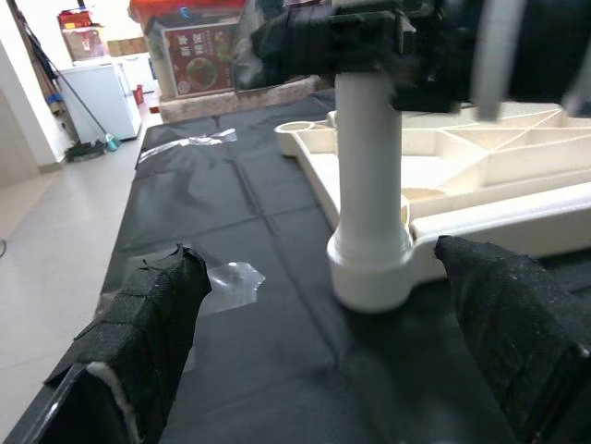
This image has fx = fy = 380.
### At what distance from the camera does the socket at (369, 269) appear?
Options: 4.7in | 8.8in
8.8in

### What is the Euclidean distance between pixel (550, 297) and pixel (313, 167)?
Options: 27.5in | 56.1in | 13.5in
13.5in

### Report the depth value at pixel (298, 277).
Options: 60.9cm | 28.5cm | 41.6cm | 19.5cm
28.5cm

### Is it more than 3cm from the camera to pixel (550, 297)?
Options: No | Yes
Yes

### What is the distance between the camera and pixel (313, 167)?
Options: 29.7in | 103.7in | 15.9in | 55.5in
15.9in

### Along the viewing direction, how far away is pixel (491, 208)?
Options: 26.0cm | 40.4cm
26.0cm

